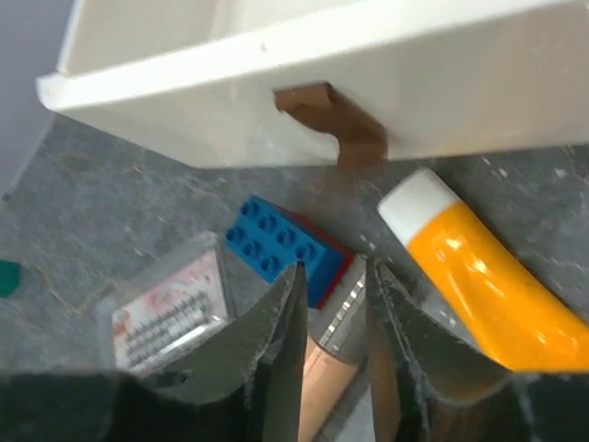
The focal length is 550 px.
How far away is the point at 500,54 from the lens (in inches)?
5.07

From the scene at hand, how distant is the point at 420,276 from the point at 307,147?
92 mm

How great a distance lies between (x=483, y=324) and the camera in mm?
226

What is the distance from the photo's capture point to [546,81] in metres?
0.141

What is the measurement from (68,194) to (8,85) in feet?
0.599

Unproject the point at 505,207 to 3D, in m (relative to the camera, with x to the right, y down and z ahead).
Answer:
(0.099, -0.007, 0.248)

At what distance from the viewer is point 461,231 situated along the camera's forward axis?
23.8 cm

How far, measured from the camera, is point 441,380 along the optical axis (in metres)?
0.071

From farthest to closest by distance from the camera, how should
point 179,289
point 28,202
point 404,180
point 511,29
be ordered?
point 28,202, point 179,289, point 404,180, point 511,29

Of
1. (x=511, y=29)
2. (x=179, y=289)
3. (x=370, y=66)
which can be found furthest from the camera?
(x=179, y=289)

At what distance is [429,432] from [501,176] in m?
0.223

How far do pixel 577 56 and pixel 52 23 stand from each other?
0.580m

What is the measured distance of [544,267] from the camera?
0.230m

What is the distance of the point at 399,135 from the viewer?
0.191 metres

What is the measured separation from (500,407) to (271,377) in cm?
4.8

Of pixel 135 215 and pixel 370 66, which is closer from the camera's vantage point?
pixel 370 66

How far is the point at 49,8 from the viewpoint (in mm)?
571

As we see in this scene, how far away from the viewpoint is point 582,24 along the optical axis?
112 millimetres

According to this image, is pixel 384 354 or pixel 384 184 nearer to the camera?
pixel 384 354

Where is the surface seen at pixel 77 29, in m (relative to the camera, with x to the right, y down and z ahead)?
(-0.089, -0.079, 0.231)

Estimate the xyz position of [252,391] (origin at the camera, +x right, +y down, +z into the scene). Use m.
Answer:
(-0.005, 0.021, 0.069)

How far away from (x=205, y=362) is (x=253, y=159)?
0.177 meters

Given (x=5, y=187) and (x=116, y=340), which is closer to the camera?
(x=116, y=340)
